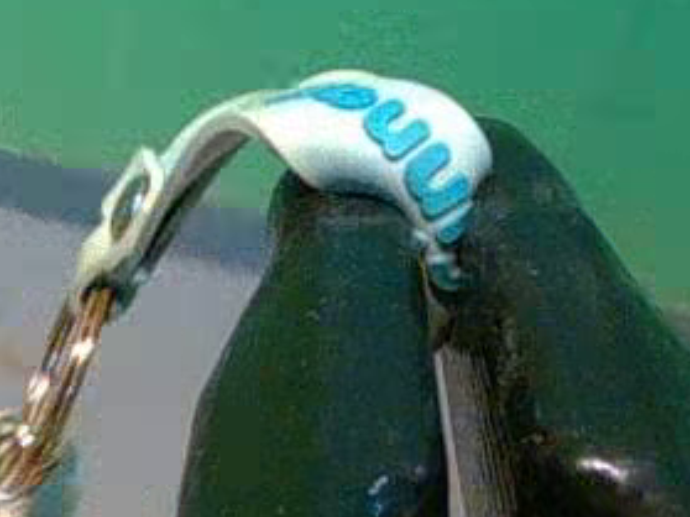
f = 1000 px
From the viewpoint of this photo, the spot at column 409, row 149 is 8.2cm away.
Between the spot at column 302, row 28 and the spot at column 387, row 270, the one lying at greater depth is the spot at column 302, row 28.
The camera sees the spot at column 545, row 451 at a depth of 6.4cm.
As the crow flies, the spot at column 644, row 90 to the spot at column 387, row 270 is 16.3cm.
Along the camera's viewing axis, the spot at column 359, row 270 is 7.2cm out.
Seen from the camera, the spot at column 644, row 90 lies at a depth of 21.9cm.
